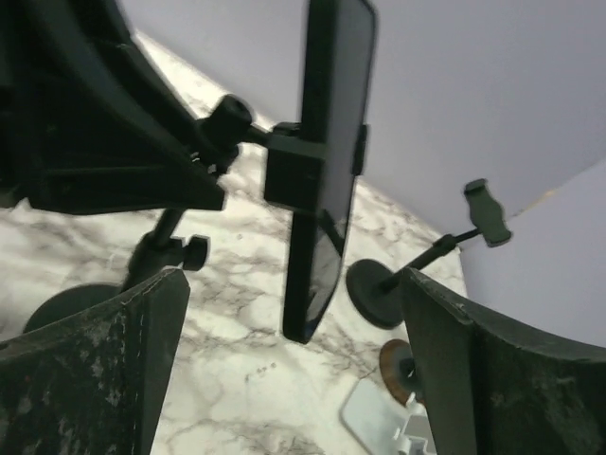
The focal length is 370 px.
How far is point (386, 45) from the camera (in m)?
0.582
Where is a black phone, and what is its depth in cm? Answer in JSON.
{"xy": [342, 26], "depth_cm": 12.4}
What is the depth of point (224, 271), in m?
0.437
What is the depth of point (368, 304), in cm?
52.4
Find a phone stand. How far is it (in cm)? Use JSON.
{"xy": [373, 286], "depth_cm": 55.2}
